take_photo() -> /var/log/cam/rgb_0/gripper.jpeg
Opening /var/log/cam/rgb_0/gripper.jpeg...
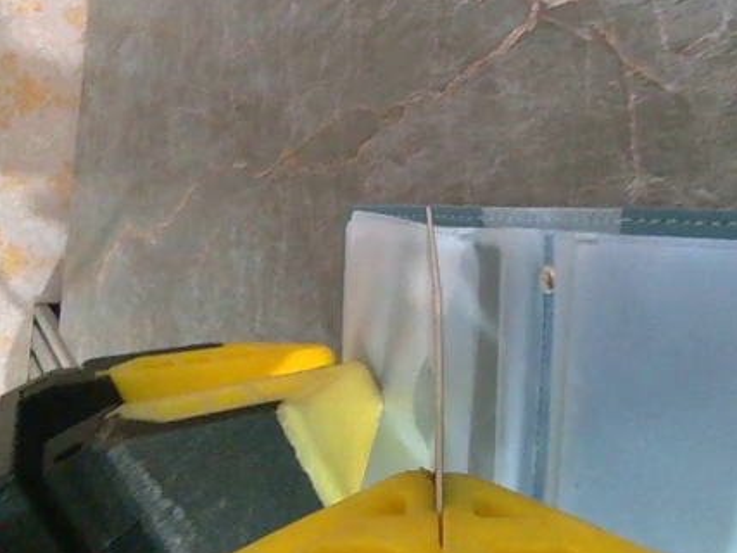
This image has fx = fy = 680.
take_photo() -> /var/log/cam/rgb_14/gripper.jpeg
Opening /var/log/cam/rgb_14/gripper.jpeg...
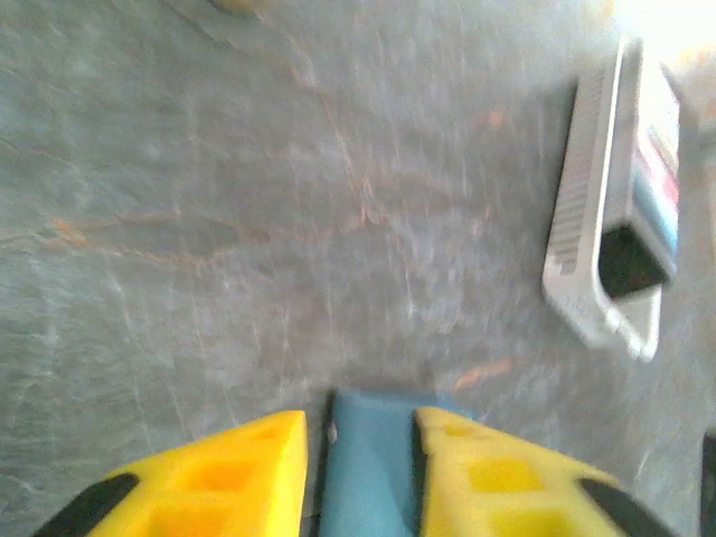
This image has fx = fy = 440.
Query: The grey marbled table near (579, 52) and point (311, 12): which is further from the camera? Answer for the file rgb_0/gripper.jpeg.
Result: Point (311, 12) is farther.
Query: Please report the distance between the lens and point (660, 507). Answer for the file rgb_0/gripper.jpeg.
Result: Looks like 12.1 cm.
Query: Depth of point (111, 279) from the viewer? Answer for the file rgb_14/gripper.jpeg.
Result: Point (111, 279) sits about 13.9 cm away.
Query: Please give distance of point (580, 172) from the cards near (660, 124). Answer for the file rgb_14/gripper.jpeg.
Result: My estimate is 9.5 cm.
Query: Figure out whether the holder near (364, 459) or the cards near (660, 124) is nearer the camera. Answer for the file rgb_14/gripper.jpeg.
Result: The holder is closer.
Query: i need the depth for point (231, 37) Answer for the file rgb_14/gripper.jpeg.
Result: Roughly 18.1 cm from the viewpoint.
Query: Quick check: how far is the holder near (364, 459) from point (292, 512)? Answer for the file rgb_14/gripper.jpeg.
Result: They're about 9.3 cm apart.
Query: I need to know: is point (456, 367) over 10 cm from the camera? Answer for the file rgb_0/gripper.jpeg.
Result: yes
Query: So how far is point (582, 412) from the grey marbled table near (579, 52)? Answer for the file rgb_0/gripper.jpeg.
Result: Approximately 7.9 cm.
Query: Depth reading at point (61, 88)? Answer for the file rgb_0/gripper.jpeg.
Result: That's 58.9 cm.
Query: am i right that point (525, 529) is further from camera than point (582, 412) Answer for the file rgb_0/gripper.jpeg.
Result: no
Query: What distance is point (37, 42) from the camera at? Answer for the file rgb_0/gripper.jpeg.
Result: 57.0 cm or so.
